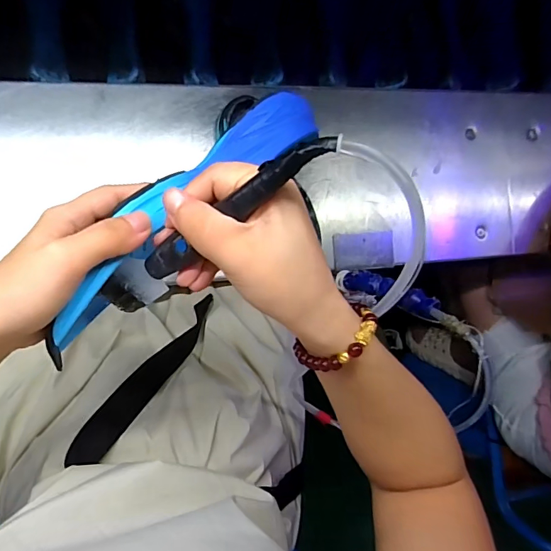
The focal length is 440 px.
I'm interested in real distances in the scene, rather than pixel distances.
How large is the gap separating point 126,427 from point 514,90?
2.451 feet

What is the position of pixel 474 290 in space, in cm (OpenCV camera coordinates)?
(37.9, 3.2, 87.1)

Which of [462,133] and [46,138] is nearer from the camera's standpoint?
[46,138]

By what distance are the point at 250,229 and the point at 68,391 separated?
12.80 inches

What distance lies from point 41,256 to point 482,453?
3.349 feet

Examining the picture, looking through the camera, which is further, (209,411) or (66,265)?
(209,411)

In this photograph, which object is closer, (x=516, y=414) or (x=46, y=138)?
(x=46, y=138)

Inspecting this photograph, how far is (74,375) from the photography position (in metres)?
0.441

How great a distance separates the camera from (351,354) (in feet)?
0.793

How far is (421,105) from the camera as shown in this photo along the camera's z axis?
0.643m

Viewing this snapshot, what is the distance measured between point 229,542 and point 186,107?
0.463 meters

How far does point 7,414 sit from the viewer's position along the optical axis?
42.2 centimetres

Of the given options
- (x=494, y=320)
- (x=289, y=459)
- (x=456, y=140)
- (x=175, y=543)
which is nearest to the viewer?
(x=175, y=543)

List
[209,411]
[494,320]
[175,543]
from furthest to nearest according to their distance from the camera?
[494,320], [209,411], [175,543]

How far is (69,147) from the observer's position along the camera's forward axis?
0.487 m

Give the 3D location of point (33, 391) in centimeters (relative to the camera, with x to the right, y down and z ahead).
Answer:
(-25.4, 12.2, 43.0)

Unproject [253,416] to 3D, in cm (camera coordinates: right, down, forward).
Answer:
(-2.2, 13.6, 40.9)

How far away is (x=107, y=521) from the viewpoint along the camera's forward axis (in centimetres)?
26.2

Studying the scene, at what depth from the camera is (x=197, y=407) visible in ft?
1.345

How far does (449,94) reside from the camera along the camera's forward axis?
0.655m

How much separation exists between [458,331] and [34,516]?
0.380 metres

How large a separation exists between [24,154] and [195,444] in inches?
14.43

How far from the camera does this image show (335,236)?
1.894ft
